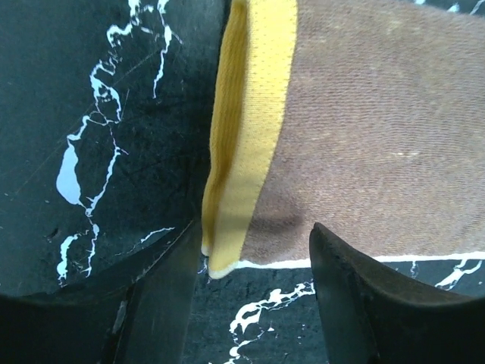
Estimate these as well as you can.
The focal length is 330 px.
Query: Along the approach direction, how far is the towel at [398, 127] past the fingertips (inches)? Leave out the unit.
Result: 1.5
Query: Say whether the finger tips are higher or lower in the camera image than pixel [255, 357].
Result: higher
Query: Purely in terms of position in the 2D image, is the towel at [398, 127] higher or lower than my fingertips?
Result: higher
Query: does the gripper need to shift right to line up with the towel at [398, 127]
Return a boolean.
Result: true
